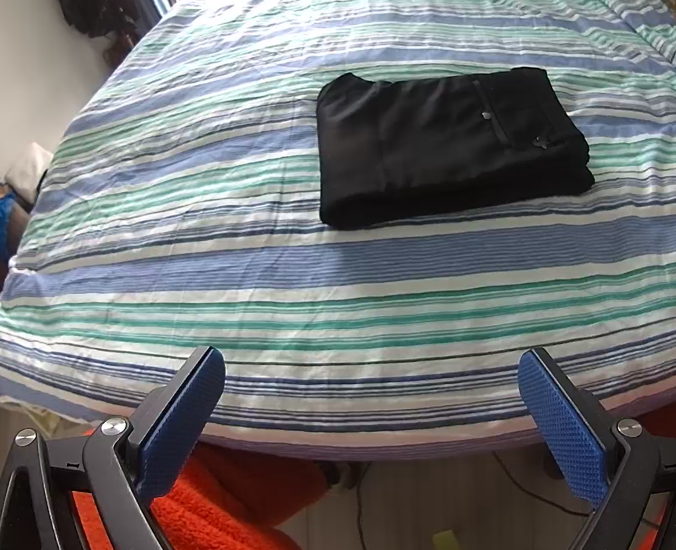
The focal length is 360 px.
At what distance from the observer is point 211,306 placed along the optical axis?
1.180ft

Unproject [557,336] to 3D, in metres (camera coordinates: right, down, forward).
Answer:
(0.193, 0.058, 0.276)

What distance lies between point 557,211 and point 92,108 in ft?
3.137

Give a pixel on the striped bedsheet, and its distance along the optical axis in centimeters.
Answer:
[257, 282], 36.5 centimeters

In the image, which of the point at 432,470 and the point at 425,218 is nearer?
the point at 425,218

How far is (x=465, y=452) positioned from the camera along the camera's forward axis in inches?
10.87

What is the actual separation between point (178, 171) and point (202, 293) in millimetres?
232

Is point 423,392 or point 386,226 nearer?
point 423,392

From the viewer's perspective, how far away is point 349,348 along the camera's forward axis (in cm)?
31.2

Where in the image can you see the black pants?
[449, 147]

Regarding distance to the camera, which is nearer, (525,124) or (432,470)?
(525,124)

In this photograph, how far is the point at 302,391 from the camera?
0.302 meters

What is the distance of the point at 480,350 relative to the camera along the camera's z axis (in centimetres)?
28.9

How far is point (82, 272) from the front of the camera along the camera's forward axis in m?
0.430

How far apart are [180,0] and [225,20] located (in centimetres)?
45.3

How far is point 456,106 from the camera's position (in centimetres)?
39.3

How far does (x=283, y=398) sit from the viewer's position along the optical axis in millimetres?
301

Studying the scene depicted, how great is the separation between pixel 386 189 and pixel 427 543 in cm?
69.0

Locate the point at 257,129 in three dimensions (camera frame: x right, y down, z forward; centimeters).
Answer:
(-12.4, -21.3, 49.9)
